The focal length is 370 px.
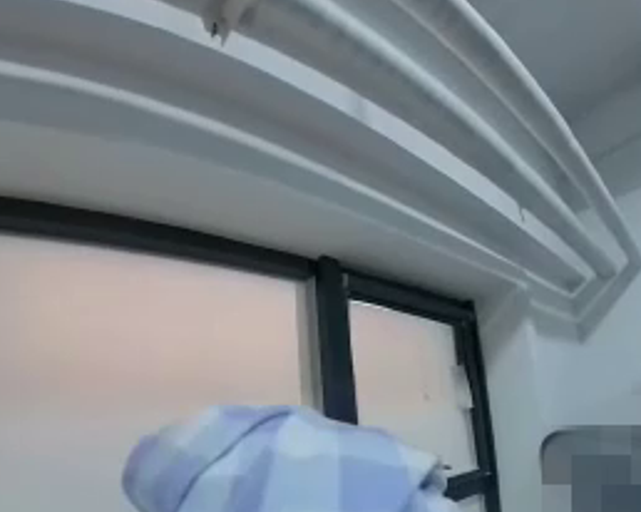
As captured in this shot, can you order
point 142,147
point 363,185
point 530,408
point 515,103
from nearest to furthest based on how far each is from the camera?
point 142,147
point 515,103
point 363,185
point 530,408

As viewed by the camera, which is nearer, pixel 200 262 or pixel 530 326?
pixel 200 262

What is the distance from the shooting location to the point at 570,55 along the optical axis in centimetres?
218.7

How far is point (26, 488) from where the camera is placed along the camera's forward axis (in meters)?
0.61

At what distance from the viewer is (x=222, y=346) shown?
1.06m

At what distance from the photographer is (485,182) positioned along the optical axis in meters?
1.52

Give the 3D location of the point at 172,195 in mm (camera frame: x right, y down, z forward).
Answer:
(-370, -164, 963)

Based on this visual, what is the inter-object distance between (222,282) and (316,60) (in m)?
0.66

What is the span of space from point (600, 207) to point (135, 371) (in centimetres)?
187.7

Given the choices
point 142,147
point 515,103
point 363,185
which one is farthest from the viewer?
point 363,185

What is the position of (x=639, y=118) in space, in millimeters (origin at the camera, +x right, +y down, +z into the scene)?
(2208, -1165, 2249)

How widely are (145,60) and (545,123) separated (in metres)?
1.08

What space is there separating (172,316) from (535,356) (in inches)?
60.44

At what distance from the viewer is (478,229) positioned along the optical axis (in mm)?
1650

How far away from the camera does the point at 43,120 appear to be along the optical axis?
694mm

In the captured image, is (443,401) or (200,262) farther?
(443,401)

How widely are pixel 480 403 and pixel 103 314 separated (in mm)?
1591

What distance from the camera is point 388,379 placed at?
135.5cm

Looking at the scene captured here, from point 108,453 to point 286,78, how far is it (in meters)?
1.01

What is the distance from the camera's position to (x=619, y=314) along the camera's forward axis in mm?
1998

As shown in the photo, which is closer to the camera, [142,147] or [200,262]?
[142,147]

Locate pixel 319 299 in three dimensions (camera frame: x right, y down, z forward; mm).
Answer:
(-5, 144, 1273)

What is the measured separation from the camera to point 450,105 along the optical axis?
3.393ft
